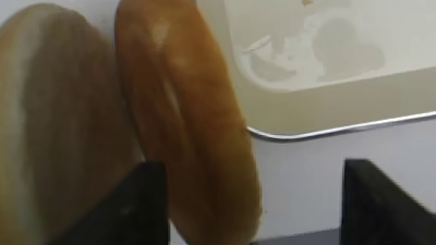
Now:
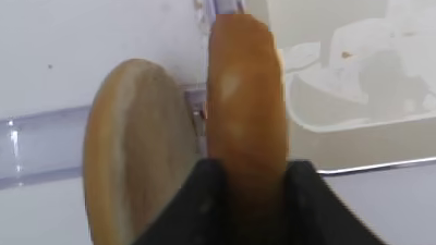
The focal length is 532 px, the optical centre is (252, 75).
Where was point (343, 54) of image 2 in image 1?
[303, 2]
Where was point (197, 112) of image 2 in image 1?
hidden
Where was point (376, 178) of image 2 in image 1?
[339, 144]
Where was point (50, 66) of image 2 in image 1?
out of view
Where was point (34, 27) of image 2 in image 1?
out of view
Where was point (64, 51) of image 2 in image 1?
out of view
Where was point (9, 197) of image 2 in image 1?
out of view
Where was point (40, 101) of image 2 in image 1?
out of view
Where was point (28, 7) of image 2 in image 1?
out of view
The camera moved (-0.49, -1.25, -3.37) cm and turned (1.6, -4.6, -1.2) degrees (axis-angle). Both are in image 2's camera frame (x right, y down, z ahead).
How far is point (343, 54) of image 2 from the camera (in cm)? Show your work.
Same point in image 1: (303, 2)
Lens distortion: small
Corrected for the turn = (303, 2) rotated by (-1.6, 4.6, 1.2) degrees = (348, 18)
Parallax in y = 18 - 54 = -36 px
Pixels from centre = 18 - 75 = -57 px
Depth = (focal length * move down - pixels from centre * move ahead) / parallax = (532 * (-1.25) - (-57) * (-3.37)) / (-36) = (-665 - 192.09) / (-36) = -857.09 / (-36) = 23.8 cm
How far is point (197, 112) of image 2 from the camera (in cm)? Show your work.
Same point in image 1: hidden, so can't triangulate
Estimated depth ~ 24.9 cm
